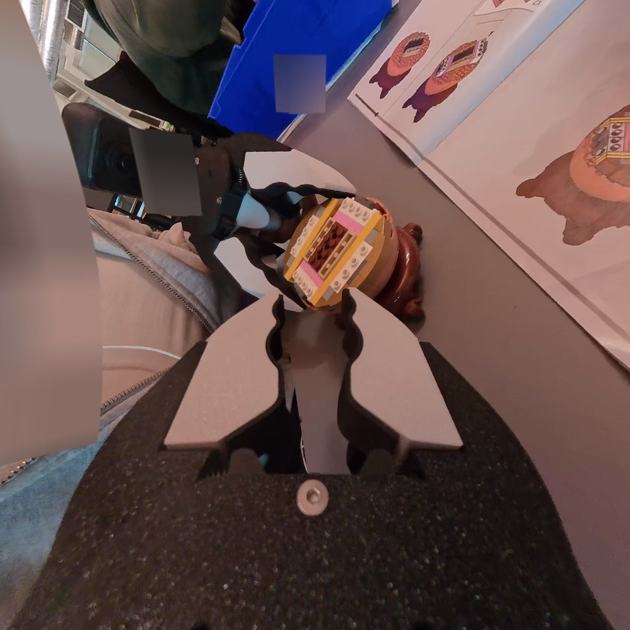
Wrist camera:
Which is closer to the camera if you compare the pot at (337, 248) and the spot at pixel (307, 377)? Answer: Pretty sure it's the pot at (337, 248).
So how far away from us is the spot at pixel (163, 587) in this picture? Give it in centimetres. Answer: It's about 3.9 centimetres away.
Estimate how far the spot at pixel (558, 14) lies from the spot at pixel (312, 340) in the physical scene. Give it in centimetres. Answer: ~27.9 centimetres
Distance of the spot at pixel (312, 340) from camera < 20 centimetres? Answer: No.
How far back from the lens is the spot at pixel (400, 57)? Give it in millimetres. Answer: 281 millimetres or so.
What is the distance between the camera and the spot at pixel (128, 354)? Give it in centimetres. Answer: Approximately 21.3 centimetres.
